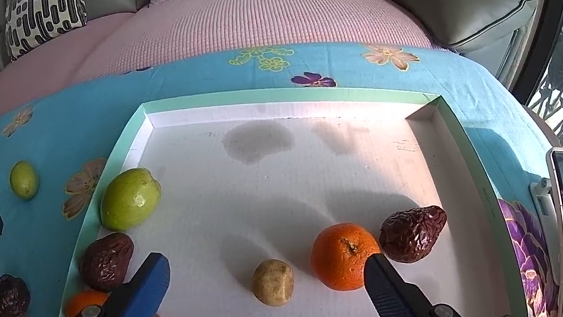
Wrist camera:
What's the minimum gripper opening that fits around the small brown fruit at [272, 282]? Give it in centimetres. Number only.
2.3

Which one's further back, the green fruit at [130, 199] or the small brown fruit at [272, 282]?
green fruit

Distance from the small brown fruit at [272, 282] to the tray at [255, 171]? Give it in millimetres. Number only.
97

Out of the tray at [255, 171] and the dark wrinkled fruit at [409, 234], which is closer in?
dark wrinkled fruit

